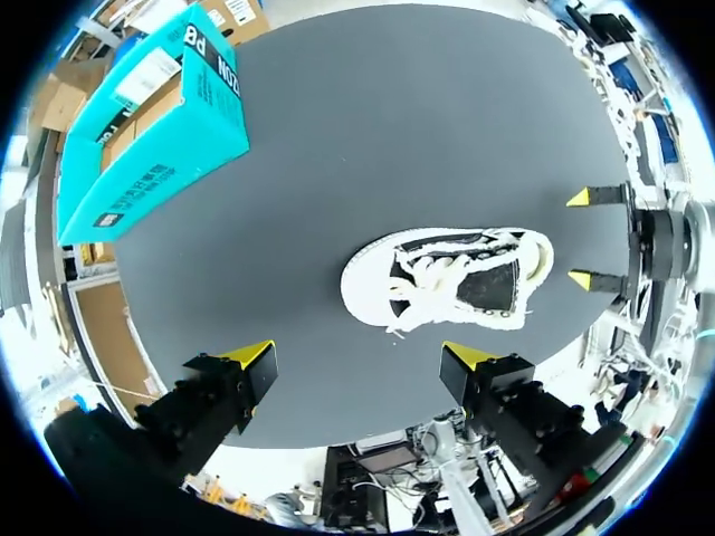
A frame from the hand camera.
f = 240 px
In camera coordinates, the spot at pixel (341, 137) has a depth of 25.5 centimetres.
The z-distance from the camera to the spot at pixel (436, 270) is 19.9 centimetres.
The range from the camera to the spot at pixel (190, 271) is 27.0 centimetres.
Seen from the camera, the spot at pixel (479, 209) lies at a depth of 26.6 centimetres.
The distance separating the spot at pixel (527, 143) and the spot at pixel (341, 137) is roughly 27.7 centimetres.
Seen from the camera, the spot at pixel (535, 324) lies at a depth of 28.6 centimetres.
